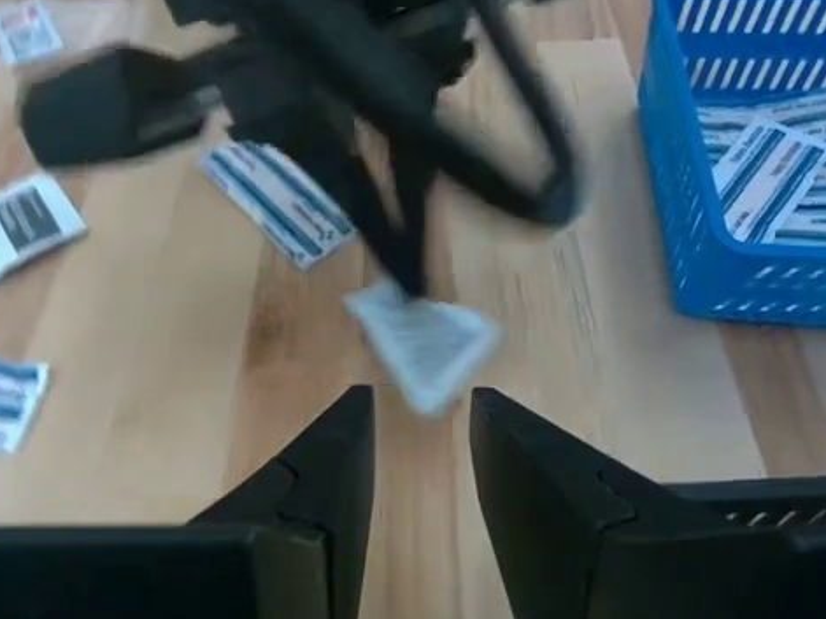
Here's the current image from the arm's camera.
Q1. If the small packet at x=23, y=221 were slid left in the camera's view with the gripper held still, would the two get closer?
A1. no

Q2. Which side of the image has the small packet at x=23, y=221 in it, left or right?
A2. left

